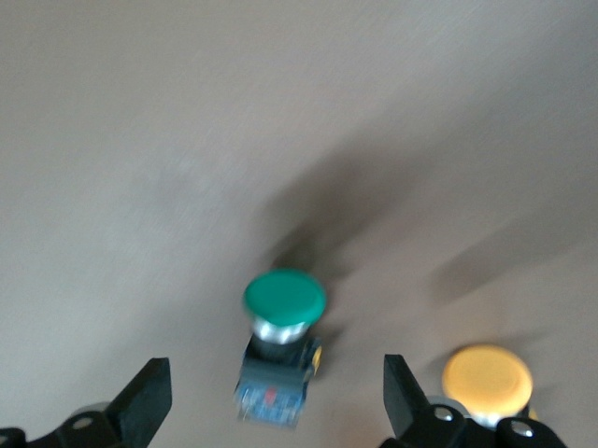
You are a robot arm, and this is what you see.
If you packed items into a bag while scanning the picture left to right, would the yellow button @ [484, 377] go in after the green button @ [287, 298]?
Yes.

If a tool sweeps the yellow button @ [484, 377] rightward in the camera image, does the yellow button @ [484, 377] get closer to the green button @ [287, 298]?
No.

